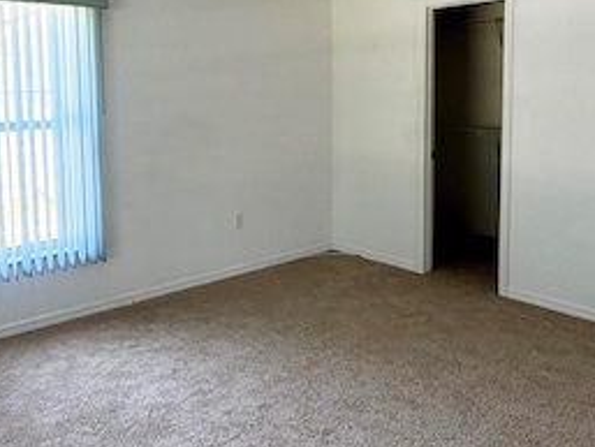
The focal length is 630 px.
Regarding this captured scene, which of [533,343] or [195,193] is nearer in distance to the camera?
[533,343]

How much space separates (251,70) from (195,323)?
1.93 m

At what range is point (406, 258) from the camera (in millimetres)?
5057

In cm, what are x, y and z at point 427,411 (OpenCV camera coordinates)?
(55, 79, 297)

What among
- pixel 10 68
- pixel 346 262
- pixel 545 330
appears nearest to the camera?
pixel 10 68

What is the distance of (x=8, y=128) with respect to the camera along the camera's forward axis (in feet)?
10.9

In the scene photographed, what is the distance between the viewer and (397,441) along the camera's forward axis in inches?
107

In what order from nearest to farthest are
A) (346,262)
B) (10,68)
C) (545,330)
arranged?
(10,68)
(545,330)
(346,262)

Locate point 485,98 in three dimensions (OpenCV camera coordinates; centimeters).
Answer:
(167, -118, 575)

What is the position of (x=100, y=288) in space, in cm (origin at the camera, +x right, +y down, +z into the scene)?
(-130, 39, 407)

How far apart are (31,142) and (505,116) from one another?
3.03 meters

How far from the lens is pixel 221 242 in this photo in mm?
4717

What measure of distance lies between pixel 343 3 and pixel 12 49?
2.79 meters

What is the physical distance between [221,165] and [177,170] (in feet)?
1.29

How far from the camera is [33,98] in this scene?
11.2ft

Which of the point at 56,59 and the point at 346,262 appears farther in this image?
the point at 346,262

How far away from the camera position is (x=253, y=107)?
15.5 feet

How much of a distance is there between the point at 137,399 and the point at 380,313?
170 cm

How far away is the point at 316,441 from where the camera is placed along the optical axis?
2.72 m

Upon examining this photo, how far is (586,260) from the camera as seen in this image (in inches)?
160

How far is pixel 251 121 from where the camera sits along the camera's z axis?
186 inches

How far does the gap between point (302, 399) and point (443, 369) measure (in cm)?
79
